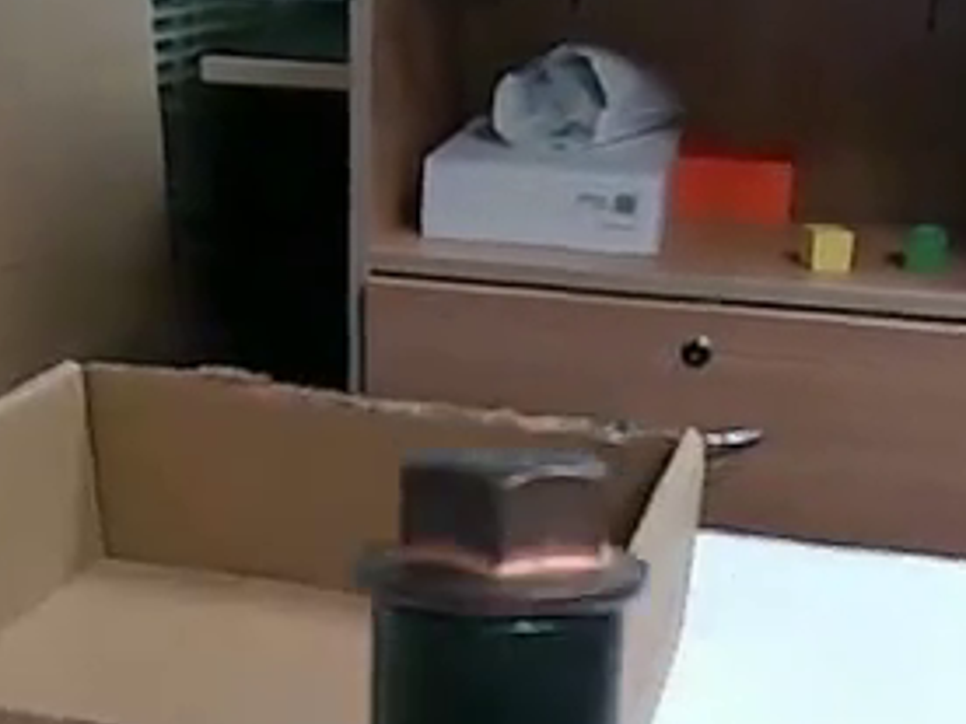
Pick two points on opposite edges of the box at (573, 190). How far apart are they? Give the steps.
Physical size ≈ 19.5 cm
Endpoints: (425, 182), (666, 195)
Apparent size = √((666 − 425)² + (195 − 182)²) = 241 px
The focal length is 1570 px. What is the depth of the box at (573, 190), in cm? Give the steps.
Depth = focal length × physical size ÷ apparent size = 1570 × 19.5 ÷ 241 = 127.0 cm
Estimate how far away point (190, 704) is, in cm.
33.6
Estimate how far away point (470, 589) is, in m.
0.118
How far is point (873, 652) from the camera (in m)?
0.382
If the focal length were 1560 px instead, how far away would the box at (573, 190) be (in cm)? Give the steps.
Depth = focal length × physical size ÷ apparent size = 1560 × 19.5 ÷ 241 = 126.2 cm
